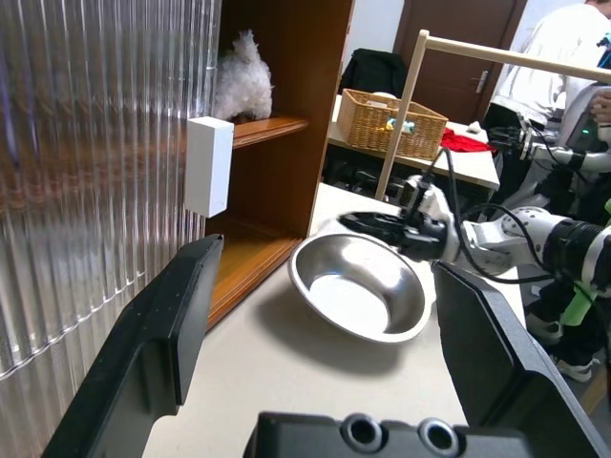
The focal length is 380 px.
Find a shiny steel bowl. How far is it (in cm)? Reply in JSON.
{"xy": [361, 286], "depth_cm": 43.5}
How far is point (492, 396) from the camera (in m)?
0.08
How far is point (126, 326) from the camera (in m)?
0.07
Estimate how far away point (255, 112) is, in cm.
33.9
